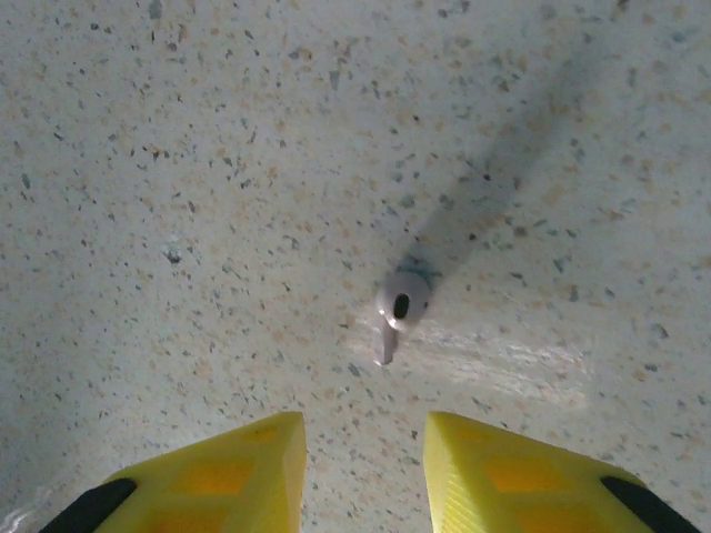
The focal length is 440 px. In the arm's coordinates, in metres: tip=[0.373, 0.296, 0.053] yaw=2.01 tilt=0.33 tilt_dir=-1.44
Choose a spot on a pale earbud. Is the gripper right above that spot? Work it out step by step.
Pale earbud: pixel (397, 305)
Spot straight below the gripper: (405, 339)
Offset right in the image ~ -0.001 m
Offset up in the image ~ 0.014 m
Image right, in the arm's axes = (cos(yaw), sin(yaw)) = (cos(2.01), sin(2.01)) = (-0.425, 0.905)
Image up, in the arm's axes = (-sin(yaw), cos(yaw)) = (-0.905, -0.425)
Move = offset right * image right + offset up * image up = -0.001 * (-0.425, 0.905) + 0.014 * (-0.905, -0.425) = (-0.012, -0.007) m
New position = tip + move = (0.373, 0.296) + (-0.012, -0.007) = (0.361, 0.289) m
Distance to move = sqrt((-0.012)**2 + (-0.007)**2) = 0.014 m
Lined up (within 0.02 m)? 0.014 < 0.02, so yes
